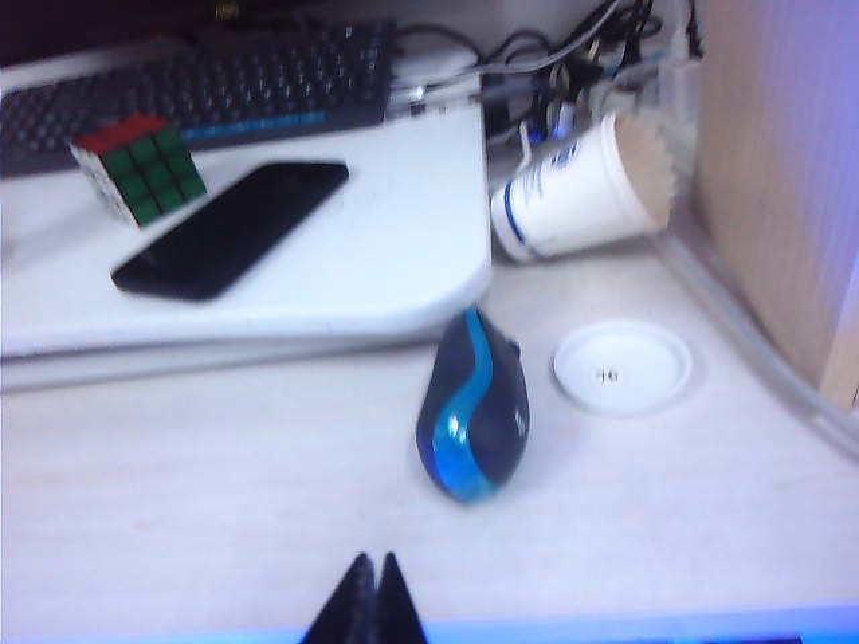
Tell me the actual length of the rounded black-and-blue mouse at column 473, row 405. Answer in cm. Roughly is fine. 8 centimeters
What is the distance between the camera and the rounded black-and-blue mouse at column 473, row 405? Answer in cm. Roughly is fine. 25 centimeters
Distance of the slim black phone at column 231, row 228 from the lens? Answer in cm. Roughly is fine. 38 centimeters
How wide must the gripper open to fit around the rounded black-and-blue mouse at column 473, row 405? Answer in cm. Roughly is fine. 5 centimeters
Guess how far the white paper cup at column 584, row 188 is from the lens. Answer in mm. 345 millimeters
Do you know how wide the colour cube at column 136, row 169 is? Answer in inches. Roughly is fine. 3 inches
